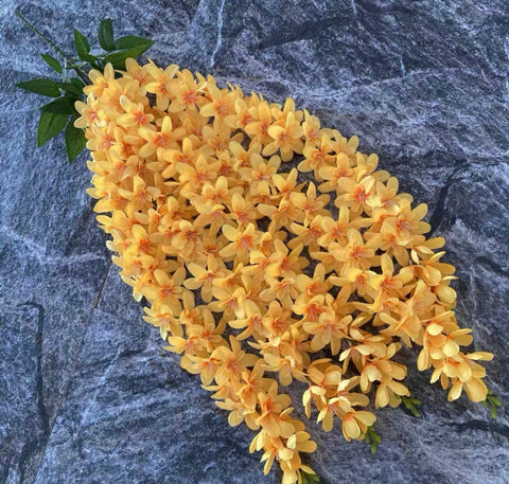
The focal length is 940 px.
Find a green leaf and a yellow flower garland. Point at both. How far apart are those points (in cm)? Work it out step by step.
Green leaf: pixel (125, 54), depth ~ 121.6 cm
Yellow flower garland: pixel (269, 253), depth ~ 112.4 cm
Difference in the image plane ~ 31.7 cm
Depth difference = 121.6 - 112.4 = 9.2 cm
Straight-line distance = sqrt(difference in the image plane**2 + depth difference**2) = sqrt(31.7**2 + 9.2**2) = 33.0 cm
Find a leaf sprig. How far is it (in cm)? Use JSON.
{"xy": [76, 82], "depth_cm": 123.7}
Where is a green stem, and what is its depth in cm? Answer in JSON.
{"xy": [56, 49], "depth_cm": 125.6}
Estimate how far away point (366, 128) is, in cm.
123.8
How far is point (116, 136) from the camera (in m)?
1.133
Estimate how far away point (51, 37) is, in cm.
134.5
